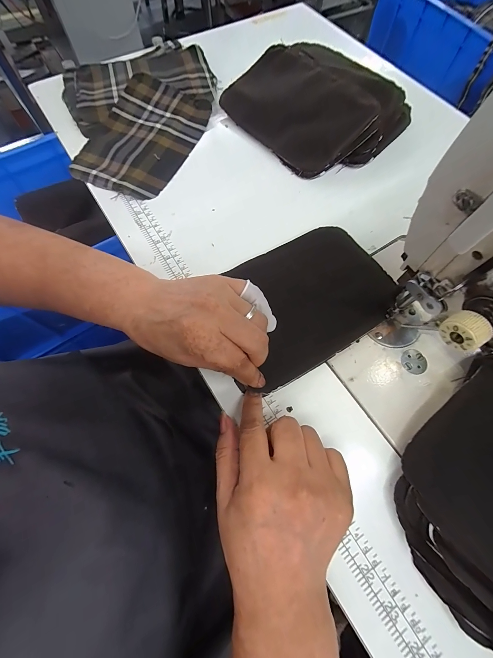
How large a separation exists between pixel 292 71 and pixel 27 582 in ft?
1.885

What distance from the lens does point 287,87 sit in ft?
1.177

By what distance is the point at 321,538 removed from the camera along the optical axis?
169 mm

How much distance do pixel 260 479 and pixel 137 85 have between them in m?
0.518

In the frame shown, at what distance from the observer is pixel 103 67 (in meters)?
0.404

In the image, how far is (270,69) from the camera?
0.373 m

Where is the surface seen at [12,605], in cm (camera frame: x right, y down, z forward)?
(-12.4, 14.7, 14.2)

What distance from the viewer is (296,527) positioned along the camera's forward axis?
16.3 cm

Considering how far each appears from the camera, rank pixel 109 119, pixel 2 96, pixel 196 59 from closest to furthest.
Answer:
pixel 109 119
pixel 196 59
pixel 2 96

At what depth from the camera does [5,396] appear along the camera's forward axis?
19.0cm

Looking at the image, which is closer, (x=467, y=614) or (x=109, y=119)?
(x=467, y=614)

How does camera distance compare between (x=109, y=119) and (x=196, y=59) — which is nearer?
(x=109, y=119)

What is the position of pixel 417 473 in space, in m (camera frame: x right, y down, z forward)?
(0.133, 0.112, 0.208)

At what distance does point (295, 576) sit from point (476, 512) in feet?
0.445

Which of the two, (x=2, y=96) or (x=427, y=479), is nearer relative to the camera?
(x=427, y=479)

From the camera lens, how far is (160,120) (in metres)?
0.376

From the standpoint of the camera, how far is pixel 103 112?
1.231 ft

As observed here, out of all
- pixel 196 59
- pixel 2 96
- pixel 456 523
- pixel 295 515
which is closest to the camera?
pixel 295 515

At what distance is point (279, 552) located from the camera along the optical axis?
0.164 meters

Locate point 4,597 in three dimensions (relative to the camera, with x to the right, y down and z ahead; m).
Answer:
(-0.129, 0.142, 0.142)

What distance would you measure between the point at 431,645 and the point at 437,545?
0.070 meters

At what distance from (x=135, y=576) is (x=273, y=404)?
0.156m

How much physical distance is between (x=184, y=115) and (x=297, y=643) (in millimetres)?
555
